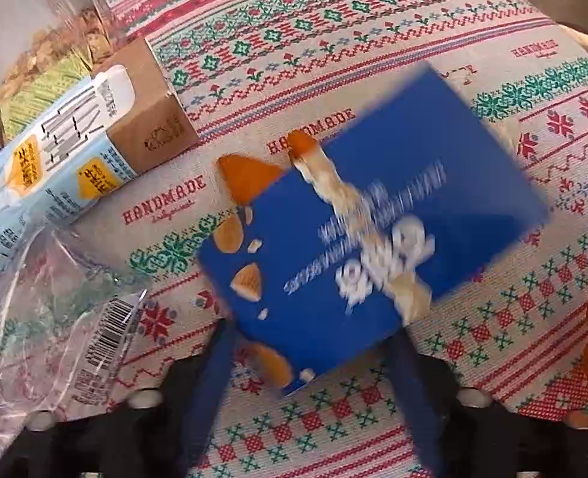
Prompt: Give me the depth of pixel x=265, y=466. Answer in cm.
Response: 11.1 cm

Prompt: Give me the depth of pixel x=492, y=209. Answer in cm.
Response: 8.1 cm

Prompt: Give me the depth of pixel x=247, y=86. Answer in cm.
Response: 16.3 cm

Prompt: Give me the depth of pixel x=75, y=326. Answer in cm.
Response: 10.4 cm

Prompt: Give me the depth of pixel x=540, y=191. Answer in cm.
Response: 12.7 cm

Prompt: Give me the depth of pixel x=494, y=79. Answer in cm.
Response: 14.9 cm

